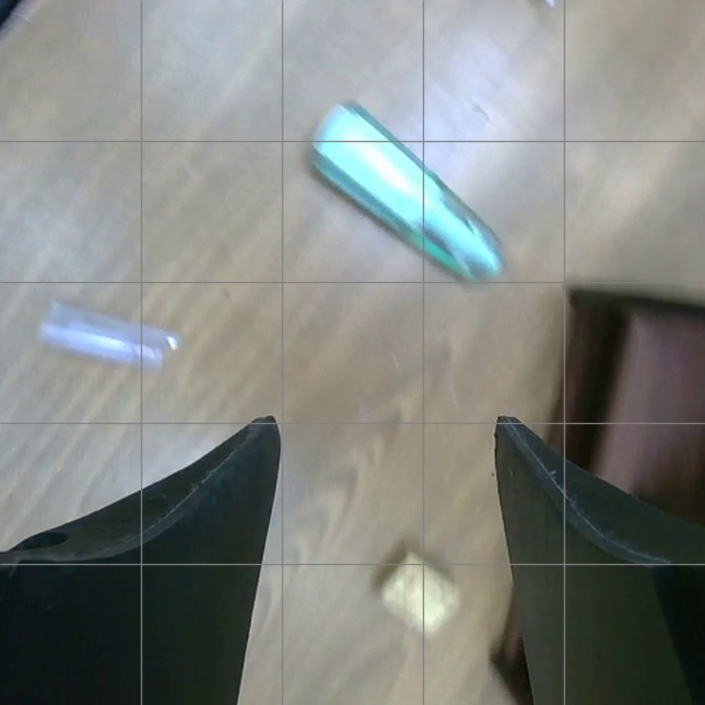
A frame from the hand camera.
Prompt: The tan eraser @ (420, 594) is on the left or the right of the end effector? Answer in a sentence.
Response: From the hand's current position, the tan eraser @ (420, 594) is to the right.

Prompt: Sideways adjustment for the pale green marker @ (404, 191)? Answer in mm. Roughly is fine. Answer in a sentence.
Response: The lateral move that lines the hand up with the pale green marker @ (404, 191) is 6 millimetres right.

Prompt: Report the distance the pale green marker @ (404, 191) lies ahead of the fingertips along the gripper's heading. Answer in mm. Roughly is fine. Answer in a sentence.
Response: Depth-wise, along the approach, the pale green marker @ (404, 191) lies in front of the fingers by 100 millimetres.

